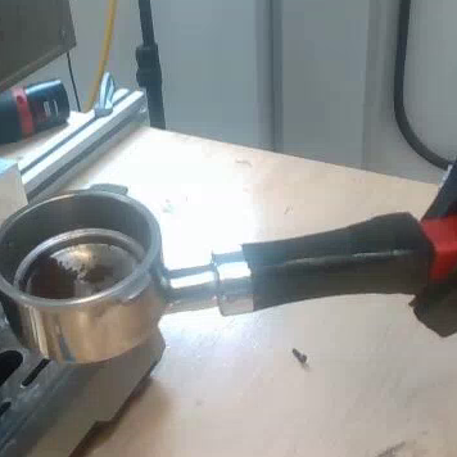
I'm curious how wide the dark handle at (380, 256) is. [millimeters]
Roughly 26 mm.

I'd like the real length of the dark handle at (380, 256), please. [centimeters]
Roughly 6.7 cm.

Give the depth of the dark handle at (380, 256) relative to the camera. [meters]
Roughly 0.294 m.

